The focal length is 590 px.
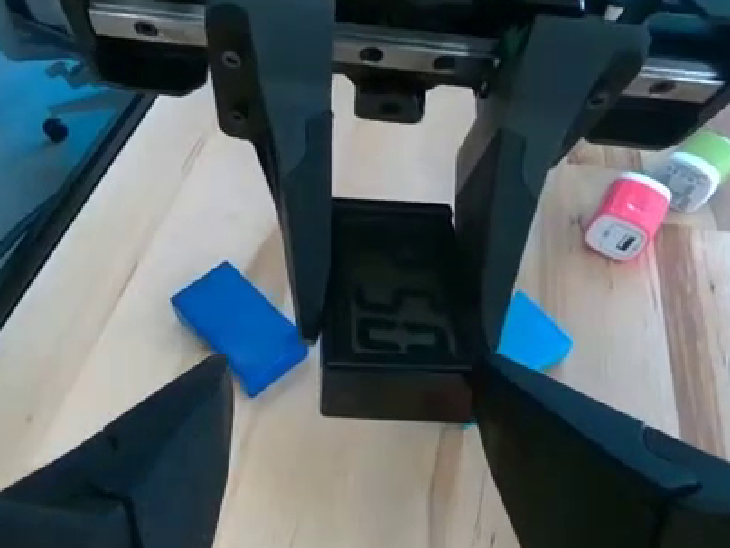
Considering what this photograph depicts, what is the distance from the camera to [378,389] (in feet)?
0.38

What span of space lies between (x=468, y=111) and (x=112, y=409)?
0.28 m

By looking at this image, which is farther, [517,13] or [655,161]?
[655,161]

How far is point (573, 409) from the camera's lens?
83 mm

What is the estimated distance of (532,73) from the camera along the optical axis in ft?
0.45

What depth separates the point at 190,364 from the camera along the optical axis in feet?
0.87

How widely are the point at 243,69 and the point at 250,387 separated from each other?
151 millimetres

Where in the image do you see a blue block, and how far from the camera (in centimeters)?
(239, 326), 26.2 centimeters

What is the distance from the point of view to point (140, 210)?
32.6cm

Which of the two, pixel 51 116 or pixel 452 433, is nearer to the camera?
pixel 452 433

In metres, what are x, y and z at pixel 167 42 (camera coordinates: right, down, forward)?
(-0.053, -0.062, 0.153)

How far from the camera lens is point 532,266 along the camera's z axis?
310mm

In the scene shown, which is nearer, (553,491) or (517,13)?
(553,491)

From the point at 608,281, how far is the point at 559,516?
0.807 feet

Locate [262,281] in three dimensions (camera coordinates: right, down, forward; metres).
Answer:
(-0.053, 0.004, 0.298)

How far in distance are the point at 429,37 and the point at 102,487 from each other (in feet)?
0.44

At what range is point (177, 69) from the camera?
6.79 inches

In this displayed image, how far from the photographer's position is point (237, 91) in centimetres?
14.9
